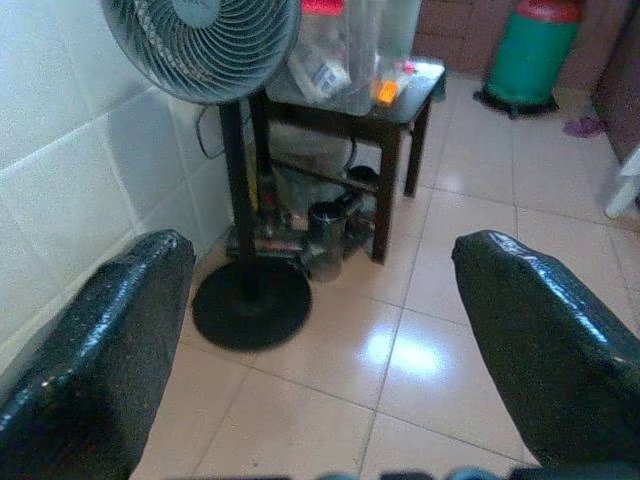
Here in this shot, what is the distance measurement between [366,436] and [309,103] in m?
0.682

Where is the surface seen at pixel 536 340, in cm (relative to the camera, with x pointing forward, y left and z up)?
(7.1, -3.8, -1.9)

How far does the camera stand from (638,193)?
4.128 ft

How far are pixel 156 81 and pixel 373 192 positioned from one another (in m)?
0.551

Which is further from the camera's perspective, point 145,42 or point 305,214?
point 305,214

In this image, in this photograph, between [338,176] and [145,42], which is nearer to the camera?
[145,42]

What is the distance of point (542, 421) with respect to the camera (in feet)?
0.234

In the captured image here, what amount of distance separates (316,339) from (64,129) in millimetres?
632

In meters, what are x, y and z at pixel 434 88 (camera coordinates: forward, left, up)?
(0.983, -0.277, 0.357)

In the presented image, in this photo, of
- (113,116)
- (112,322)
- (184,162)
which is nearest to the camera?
(112,322)

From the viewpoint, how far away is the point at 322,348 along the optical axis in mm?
903

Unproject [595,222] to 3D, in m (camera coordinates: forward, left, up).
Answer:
(1.212, -0.828, 0.037)

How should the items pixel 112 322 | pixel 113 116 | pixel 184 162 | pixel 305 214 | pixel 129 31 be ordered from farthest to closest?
1. pixel 305 214
2. pixel 184 162
3. pixel 113 116
4. pixel 129 31
5. pixel 112 322

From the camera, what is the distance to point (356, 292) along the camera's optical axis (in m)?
1.014

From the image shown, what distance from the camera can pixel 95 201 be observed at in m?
0.712

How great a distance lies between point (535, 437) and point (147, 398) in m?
0.071

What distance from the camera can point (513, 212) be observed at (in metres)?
1.246

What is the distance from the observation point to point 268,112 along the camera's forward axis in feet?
3.021

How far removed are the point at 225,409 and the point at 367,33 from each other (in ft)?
2.527

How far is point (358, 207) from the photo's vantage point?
3.458ft

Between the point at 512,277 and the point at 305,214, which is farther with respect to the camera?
the point at 305,214

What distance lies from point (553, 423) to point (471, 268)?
34mm

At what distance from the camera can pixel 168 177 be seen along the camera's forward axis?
2.855 feet
